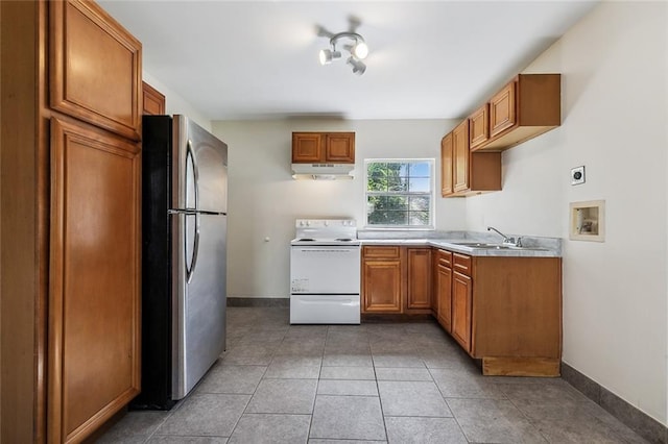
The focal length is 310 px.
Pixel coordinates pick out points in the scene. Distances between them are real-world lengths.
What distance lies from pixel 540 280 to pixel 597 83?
4.49ft

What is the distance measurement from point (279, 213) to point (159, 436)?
2876 millimetres

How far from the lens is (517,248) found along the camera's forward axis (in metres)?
2.43

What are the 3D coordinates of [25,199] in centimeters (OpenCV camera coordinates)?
(-124, -9, 124)

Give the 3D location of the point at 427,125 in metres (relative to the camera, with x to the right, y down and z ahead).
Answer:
(1.25, -1.29, 4.15)

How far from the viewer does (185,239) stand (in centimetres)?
189

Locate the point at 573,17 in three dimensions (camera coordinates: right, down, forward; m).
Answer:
(1.60, -1.37, 2.06)

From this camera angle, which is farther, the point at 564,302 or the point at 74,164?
the point at 564,302

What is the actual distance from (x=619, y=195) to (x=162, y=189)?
8.79 feet

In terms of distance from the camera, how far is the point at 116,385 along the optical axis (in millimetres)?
1646

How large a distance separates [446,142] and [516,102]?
1.60 m

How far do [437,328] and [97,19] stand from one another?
3632 mm

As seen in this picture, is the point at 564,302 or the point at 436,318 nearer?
the point at 564,302

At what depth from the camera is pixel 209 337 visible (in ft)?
7.31

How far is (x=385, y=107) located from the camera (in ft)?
12.3

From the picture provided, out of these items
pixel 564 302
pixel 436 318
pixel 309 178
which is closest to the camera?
pixel 564 302

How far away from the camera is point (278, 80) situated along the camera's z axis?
9.98 feet

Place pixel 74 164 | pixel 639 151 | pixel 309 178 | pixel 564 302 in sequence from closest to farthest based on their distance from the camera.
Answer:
1. pixel 74 164
2. pixel 639 151
3. pixel 564 302
4. pixel 309 178

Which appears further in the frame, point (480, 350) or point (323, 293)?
point (323, 293)

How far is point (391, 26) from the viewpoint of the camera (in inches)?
86.8

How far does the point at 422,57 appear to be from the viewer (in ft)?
8.56

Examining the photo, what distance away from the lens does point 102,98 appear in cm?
153

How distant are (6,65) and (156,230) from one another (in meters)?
0.95
